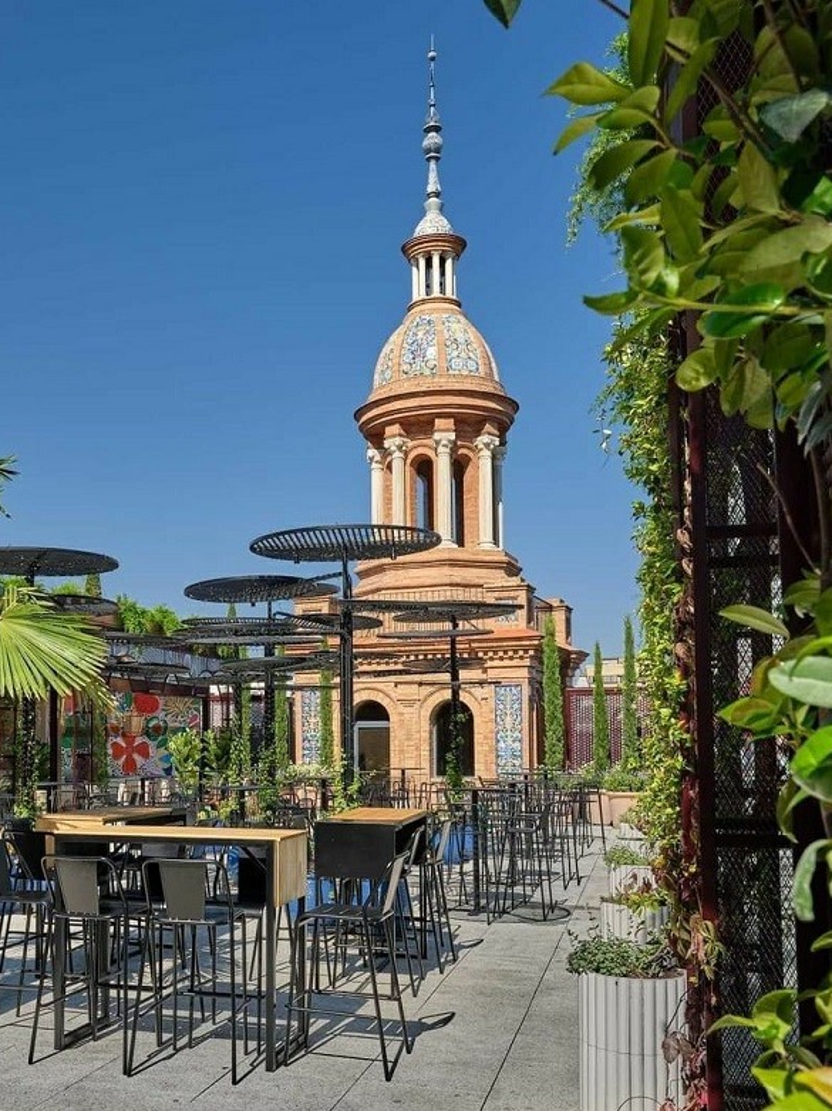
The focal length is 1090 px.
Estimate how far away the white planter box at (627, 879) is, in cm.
869.9
